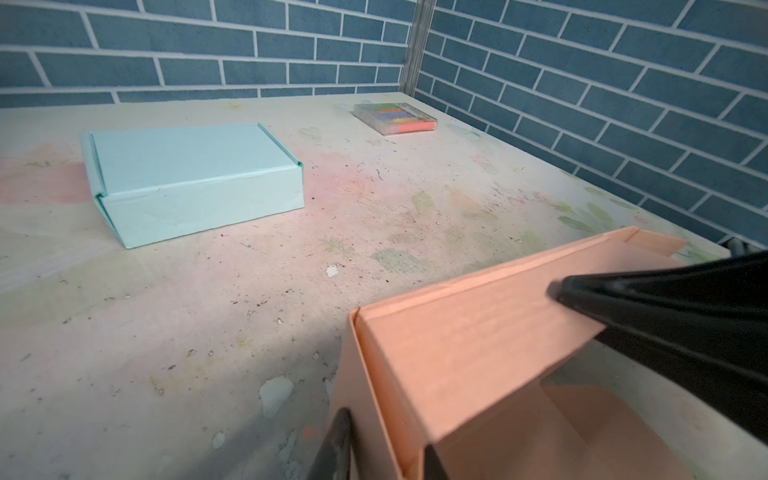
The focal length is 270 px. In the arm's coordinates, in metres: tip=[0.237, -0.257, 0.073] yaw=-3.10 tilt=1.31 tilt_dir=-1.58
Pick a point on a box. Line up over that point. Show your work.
Box: pixel (177, 182)
Where the gripper would land: (371, 418)
Gap right in the image ≈ -0.148 m
Gap up in the image ≈ 0.158 m
Image right, in the arm's axes = (cos(yaw), sin(yaw)) = (cos(-3.10), sin(-3.10)) = (-0.999, -0.042)
Image up, in the arm's axes = (-sin(yaw), cos(yaw)) = (0.042, -0.999)
Move = gap right × image right + gap up × image up = -0.148 × (-0.999, -0.042) + 0.158 × (0.042, -0.999) = (0.154, -0.152) m
Goal = tip + move = (0.237, -0.257) + (0.154, -0.152) = (0.391, -0.409) m
Distance to move = √(0.154² + (-0.152)²) = 0.216 m
Lined up before moving (within 0.02 m)? 0.216 ≥ 0.02, so no
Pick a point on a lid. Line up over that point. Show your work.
Lid: pixel (145, 159)
Where the gripper would land: (371, 418)
Gap right in the image ≈ -0.184 m
Gap up in the image ≈ 0.183 m
Image right, in the arm's axes = (cos(yaw), sin(yaw)) = (cos(-3.10), sin(-3.10)) = (-0.999, -0.042)
Image up, in the arm's axes = (-sin(yaw), cos(yaw)) = (0.042, -0.999)
Move = gap right × image right + gap up × image up = -0.184 × (-0.999, -0.042) + 0.183 × (0.042, -0.999) = (0.192, -0.175) m
Goal = tip + move = (0.237, -0.257) + (0.192, -0.175) = (0.429, -0.432) m
Distance to move = √(0.192² + (-0.175)²) = 0.260 m
Lined up before moving (within 0.02 m)? 0.260 ≥ 0.02, so no
